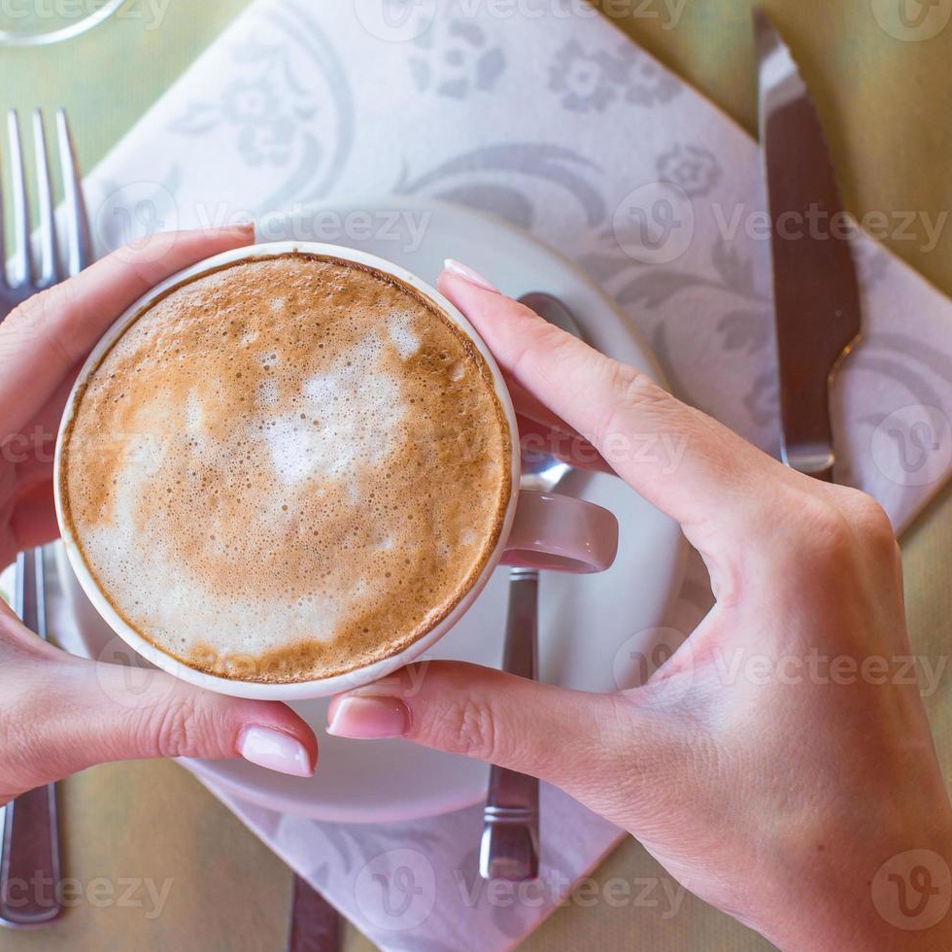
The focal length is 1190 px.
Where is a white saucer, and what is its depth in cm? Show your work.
Location: (565, 601)
Edge pixels: (429, 815), (527, 237)
Apparent span = sqrt((527 - 429)^2 + (815 - 237)^2) = 586 px
Actual span: about 14.3 cm
Distance from the camera = focal length * actual span / apparent span = 1190 * 14.3 / 586 = 29.0 cm
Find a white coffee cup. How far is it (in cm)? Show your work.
Location: (520, 533)
Edge pixels: (58, 451), (617, 543)
Apparent span = sqrt((617 - 58)^2 + (543 - 451)^2) = 567 px
Actual span: about 11.3 cm
Distance from the camera = focal length * actual span / apparent span = 1190 * 11.3 / 567 = 23.7 cm
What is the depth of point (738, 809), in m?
0.249
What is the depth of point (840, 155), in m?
0.329
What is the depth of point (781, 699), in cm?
24.6
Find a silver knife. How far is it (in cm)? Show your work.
Location: (802, 257)
Edge pixels: (758, 9), (822, 478)
Apparent span = sqrt((822 - 758)^2 + (478 - 9)^2) = 473 px
Actual span: about 12.3 cm
Distance from the camera = focal length * actual span / apparent span = 1190 * 12.3 / 473 = 30.9 cm
